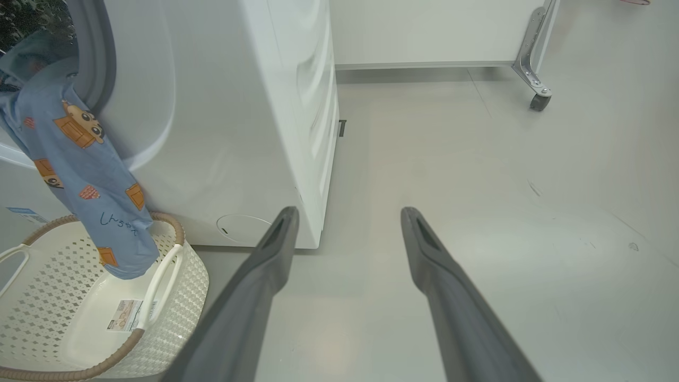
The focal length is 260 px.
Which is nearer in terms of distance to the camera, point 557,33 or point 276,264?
point 276,264

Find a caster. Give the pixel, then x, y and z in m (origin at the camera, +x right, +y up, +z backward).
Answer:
(540, 103), at (0.591, 0.317, -0.733)

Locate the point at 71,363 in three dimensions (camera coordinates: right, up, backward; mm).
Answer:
(-438, -251, -398)

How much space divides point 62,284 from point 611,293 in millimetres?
955

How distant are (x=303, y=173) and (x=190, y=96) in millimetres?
164

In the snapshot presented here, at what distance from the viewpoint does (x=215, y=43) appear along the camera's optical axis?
8.38 inches

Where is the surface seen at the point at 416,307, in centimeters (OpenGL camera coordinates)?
(13.2, -16.2, -43.3)

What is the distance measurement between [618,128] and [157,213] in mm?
1118

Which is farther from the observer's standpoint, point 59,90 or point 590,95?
point 590,95

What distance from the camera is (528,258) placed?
1.531 ft

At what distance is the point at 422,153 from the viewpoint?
681mm

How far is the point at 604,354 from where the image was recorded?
14.09 inches

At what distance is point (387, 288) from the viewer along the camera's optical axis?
45.9 cm

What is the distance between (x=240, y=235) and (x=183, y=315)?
0.150 meters

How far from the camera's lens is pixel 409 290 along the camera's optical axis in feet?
1.480

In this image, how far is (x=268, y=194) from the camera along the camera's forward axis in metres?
0.365

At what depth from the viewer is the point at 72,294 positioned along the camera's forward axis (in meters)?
0.454
